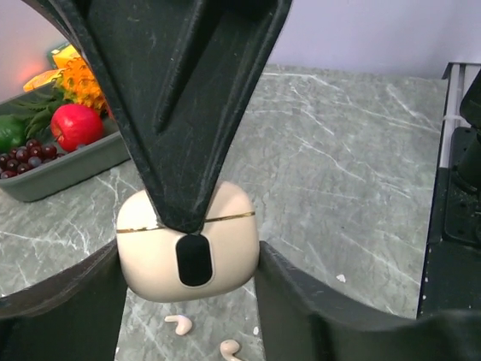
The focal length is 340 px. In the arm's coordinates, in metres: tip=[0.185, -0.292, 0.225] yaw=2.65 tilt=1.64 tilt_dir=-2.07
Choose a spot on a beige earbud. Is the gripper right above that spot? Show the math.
Beige earbud: at (229, 346)
Going straight down, the gripper lands at: (193, 247)
Error right in the image ~ -0.003 m
Error up in the image ~ 0.031 m (as if seen from straight overhead; perspective puts the point's pixel below the landing spot)
Image right, in the arm's axes = (cos(yaw), sin(yaw)) = (cos(2.65), sin(2.65)) = (-0.882, 0.472)
Image up, in the arm's axes = (-sin(yaw), cos(yaw)) = (-0.472, -0.882)
Move = error right * image right + error up * image up = -0.003 * (-0.882, 0.472) + 0.031 * (-0.472, -0.882) = (-0.012, -0.029) m
Target = tip + move = (0.185, -0.292) + (-0.012, -0.029) = (0.173, -0.321) m
Distance to move = sqrt((-0.012)**2 + (-0.029)**2) = 0.031 m
Lined up (within 0.02 m)? 0.031 >= 0.02, so no
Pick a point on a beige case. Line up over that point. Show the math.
Beige case: at (148, 256)
Going straight down, the gripper lands at: (193, 247)
Error right in the image ~ -0.010 m
Error up in the image ~ -0.022 m
Image right, in the arm's axes = (cos(yaw), sin(yaw)) = (cos(2.65), sin(2.65)) = (-0.882, 0.472)
Image up, in the arm's axes = (-sin(yaw), cos(yaw)) = (-0.472, -0.882)
Move = error right * image right + error up * image up = -0.010 * (-0.882, 0.472) + (-0.022) * (-0.472, -0.882) = (0.019, 0.015) m
Target = tip + move = (0.185, -0.292) + (0.019, 0.015) = (0.204, -0.277) m
Distance to move = sqrt(0.019**2 + 0.015**2) = 0.024 m
Lined up before moving (within 0.02 m)? 0.024 >= 0.02, so no
